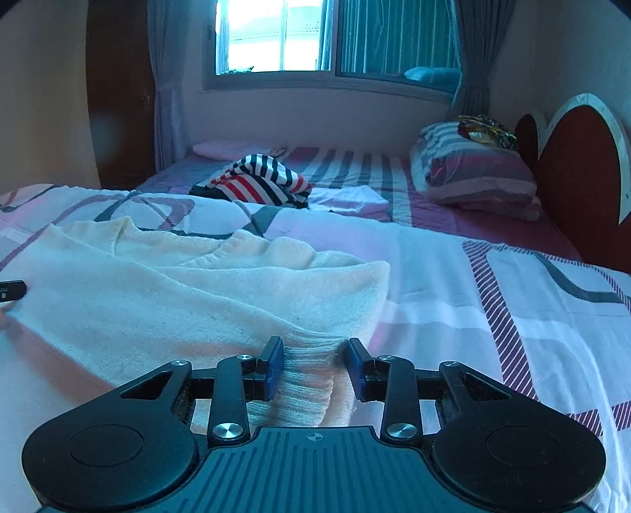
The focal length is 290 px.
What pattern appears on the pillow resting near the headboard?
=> The pillow has a pattern of stripes.
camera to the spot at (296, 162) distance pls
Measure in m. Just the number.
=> 1.42
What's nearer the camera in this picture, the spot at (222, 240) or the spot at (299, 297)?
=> spot at (299, 297)
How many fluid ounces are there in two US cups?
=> 16 fluid ounces
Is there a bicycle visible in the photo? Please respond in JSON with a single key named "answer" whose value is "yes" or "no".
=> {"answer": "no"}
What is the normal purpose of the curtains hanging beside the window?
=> Curtains are normally used to block light and provide privacy.
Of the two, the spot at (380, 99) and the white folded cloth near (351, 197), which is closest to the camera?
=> white folded cloth near (351, 197)
